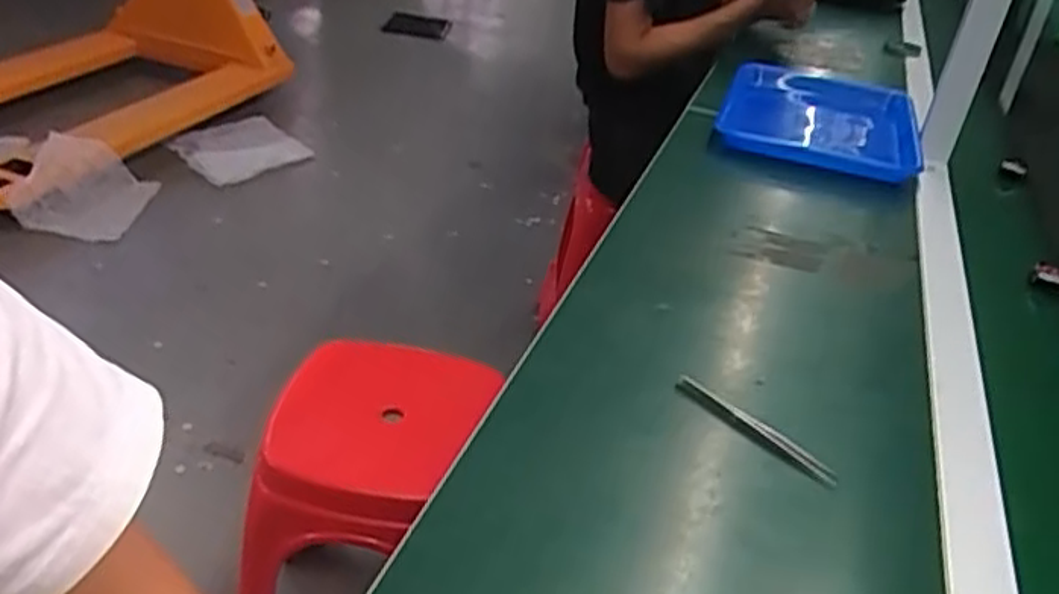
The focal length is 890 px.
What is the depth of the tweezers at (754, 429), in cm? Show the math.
Edges: (680, 377), (837, 482)
Physical size across the view ≈ 13.3 cm
Size in the image = √((837 - 680)² + (482 - 377)²) = 189 px
Distance = focal length · physical size / size in the image = 890 · 13.3 / 189 = 62.6 cm
